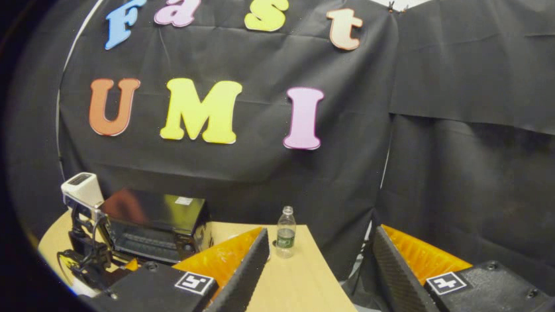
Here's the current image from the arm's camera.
[INFO] the surface at (x=199, y=203) observed depth: 63.6 cm.
[INFO] estimated depth of the surface at (x=299, y=303): 43.6 cm.
[INFO] viewer distance to the surface at (x=413, y=47): 74.8 cm.
[INFO] the surface at (x=428, y=77) depth estimate: 66.3 cm.
[INFO] the surface at (x=246, y=124) distance from viewpoint: 90.7 cm.
[INFO] the surface at (x=463, y=110) depth estimate: 49.0 cm.
[INFO] the surface at (x=191, y=97) z distance from camera: 86.6 cm.
